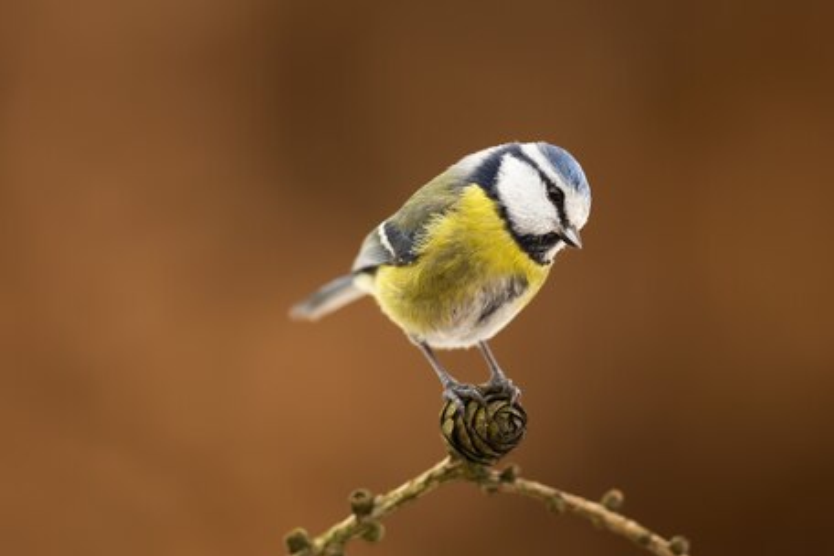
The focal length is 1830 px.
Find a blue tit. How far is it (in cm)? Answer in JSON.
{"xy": [467, 253], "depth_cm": 58.5}
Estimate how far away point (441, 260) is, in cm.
58.7
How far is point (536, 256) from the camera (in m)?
0.558
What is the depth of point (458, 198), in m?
0.597
